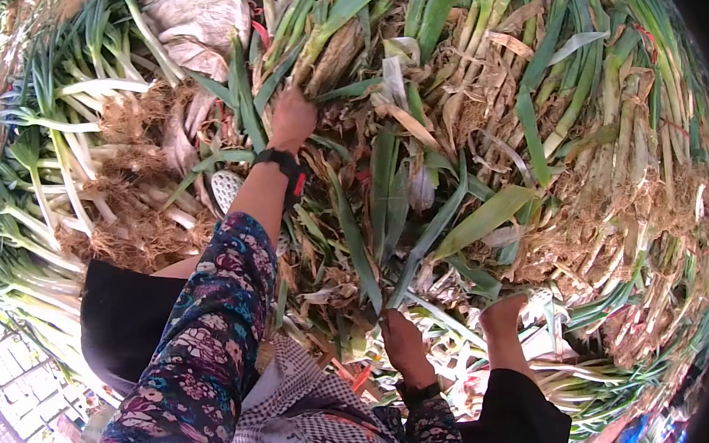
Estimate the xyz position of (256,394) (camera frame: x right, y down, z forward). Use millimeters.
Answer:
(-133, 247, 316)

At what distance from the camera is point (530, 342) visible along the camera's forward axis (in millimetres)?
647

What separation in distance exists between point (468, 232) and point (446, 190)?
0.09 meters

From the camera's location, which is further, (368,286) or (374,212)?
(368,286)

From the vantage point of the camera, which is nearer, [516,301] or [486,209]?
[486,209]

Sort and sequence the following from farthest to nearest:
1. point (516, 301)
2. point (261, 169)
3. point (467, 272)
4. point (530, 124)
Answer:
point (516, 301), point (467, 272), point (530, 124), point (261, 169)

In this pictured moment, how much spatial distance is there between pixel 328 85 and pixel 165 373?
529mm

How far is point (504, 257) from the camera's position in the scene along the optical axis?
1.406 feet

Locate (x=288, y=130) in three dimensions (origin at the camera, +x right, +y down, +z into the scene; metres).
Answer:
(-0.095, -0.134, 0.380)

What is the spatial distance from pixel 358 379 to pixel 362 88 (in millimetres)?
680

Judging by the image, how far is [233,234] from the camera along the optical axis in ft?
0.90

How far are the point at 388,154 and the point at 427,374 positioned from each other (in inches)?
15.16

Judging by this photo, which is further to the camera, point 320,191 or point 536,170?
point 320,191

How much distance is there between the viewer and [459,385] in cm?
68.6

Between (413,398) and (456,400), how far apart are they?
0.48 metres

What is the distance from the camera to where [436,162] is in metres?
0.41

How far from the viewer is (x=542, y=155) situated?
1.295 feet

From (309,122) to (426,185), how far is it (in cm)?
22.5

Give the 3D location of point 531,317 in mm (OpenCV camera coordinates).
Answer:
(480, 248, 589)

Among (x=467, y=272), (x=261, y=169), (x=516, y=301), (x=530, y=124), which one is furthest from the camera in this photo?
(x=516, y=301)

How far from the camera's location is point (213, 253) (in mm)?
255

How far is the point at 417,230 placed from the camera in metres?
0.55

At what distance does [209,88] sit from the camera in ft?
1.70
